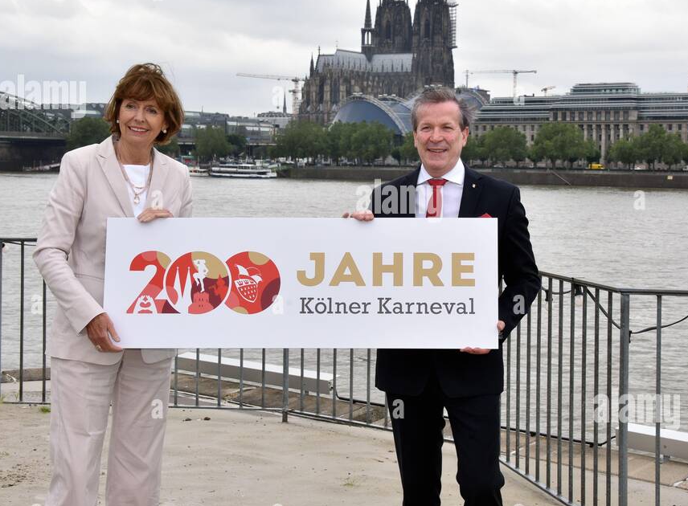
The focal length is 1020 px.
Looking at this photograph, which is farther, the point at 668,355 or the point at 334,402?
the point at 668,355

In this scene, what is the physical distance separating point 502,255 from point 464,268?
15cm

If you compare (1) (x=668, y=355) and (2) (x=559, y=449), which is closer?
(2) (x=559, y=449)

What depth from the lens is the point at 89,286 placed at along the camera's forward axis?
356cm

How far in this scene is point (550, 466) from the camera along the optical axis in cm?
619

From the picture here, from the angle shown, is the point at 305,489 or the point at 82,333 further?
the point at 305,489

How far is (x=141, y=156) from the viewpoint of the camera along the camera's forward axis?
3.57 metres

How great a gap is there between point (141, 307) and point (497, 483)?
1.39 m

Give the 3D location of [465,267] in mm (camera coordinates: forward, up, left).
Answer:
(3674, -51, -441)

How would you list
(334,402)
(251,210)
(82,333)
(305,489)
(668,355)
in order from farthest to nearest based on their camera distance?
1. (251,210)
2. (668,355)
3. (334,402)
4. (305,489)
5. (82,333)

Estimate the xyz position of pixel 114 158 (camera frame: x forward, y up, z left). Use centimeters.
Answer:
(353, 32, 78)

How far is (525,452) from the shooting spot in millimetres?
6101

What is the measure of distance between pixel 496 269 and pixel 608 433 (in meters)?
1.55

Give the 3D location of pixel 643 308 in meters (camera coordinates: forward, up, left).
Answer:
(21.42, -1.19, -6.37)

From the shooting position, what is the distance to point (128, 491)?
352 cm

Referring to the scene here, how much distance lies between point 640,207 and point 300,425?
59280 millimetres

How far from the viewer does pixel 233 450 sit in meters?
6.01

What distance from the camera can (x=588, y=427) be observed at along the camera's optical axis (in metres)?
9.84

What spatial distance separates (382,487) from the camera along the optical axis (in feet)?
17.4

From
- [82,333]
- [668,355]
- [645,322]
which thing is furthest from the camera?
[645,322]

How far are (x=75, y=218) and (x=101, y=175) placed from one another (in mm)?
172

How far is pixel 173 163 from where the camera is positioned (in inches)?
148

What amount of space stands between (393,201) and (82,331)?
120 centimetres
